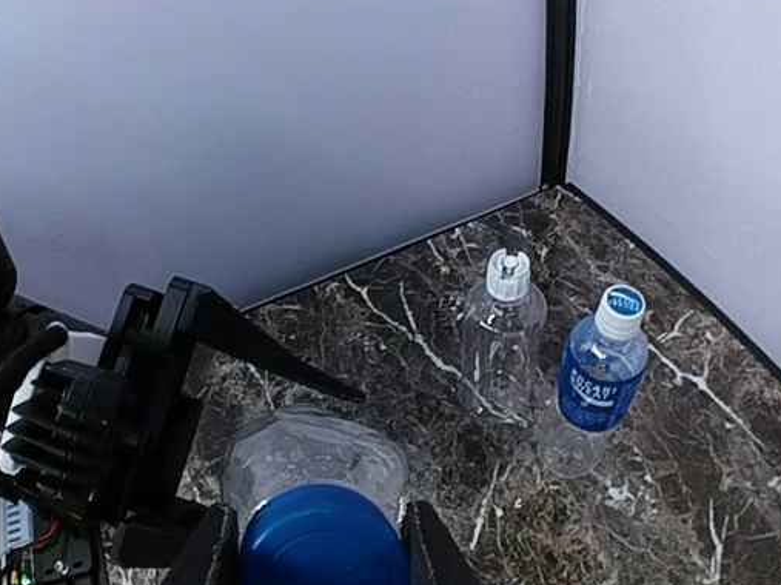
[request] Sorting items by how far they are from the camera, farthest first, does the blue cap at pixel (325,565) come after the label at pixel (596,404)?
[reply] yes
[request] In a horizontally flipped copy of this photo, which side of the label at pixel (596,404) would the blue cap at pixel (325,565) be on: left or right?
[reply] right
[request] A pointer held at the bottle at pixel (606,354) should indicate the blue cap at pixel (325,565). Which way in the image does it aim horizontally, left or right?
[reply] left
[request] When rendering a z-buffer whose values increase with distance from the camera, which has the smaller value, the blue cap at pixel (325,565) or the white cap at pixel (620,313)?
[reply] the blue cap
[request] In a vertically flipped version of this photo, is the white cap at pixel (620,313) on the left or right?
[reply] right
